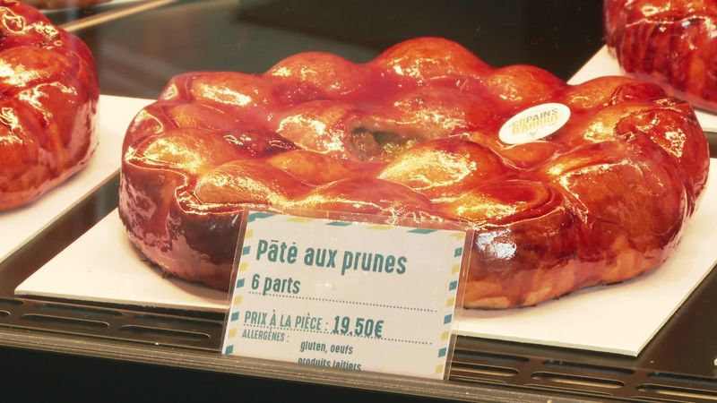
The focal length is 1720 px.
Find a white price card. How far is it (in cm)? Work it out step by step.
Position in the image: (345, 295)
Opposite edges: (234, 287), (454, 302)
Span in pixels = sqrt((454 - 234)^2 + (302 - 287)^2) = 221 px
Actual span ≈ 7.8 cm
Distance from the camera = focal length * actual span / span in pixels = 1720 * 7.8 / 221 = 60.7 cm
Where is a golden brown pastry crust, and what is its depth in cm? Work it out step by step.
Position in the image: (419, 163)
Opposite edges: (124, 150), (702, 181)
Span in pixels = sqrt((702 - 124)^2 + (181 - 150)^2) = 579 px
Actual span ≈ 23.8 cm
Distance from the camera = focal length * actual span / span in pixels = 1720 * 23.8 / 579 = 70.7 cm
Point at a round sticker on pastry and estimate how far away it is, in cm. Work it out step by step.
Position in the image: (534, 124)
Opposite edges: (498, 136), (569, 109)
Span in pixels = sqrt((569 - 498)^2 + (136 - 109)^2) = 76 px
Actual span ≈ 3.3 cm
Distance from the camera = focal length * actual span / span in pixels = 1720 * 3.3 / 76 = 74.7 cm
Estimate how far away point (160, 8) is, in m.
0.842
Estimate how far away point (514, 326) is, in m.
0.671
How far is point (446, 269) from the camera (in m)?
0.605
